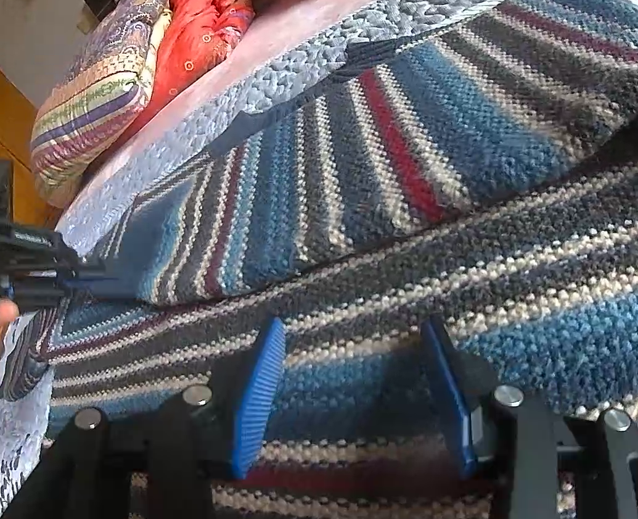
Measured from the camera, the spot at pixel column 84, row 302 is 12.3 inches away.
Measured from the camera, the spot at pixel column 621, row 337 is 3.2 inches away.
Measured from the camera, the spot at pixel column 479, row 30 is 7.7 inches away.
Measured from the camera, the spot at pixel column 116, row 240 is 14.1 inches away.
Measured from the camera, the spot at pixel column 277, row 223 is 8.0 inches away.
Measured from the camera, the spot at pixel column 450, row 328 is 4.8 inches away.
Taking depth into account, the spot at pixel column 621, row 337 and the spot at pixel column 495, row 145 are 3.5 inches apart.
